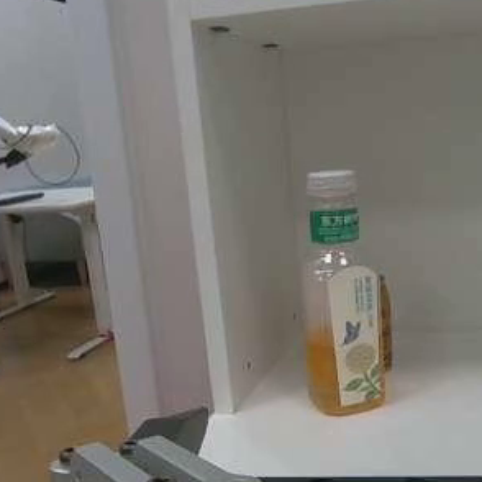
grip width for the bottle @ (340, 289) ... 6.3 cm
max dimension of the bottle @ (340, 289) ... 20.2 cm
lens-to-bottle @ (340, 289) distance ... 52.4 cm
